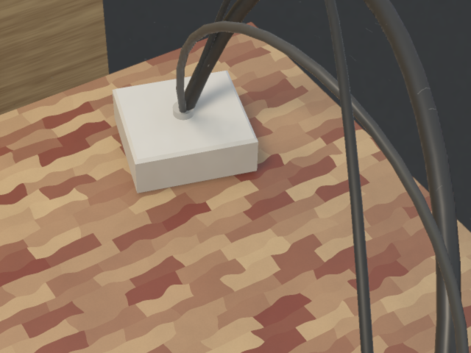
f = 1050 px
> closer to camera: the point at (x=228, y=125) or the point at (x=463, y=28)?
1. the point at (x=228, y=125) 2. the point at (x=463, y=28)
1
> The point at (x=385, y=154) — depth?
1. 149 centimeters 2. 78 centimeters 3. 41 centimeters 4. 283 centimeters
3
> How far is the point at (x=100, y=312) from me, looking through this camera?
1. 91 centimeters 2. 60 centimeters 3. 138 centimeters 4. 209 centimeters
2
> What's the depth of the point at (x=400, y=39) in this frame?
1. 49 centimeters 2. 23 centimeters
1
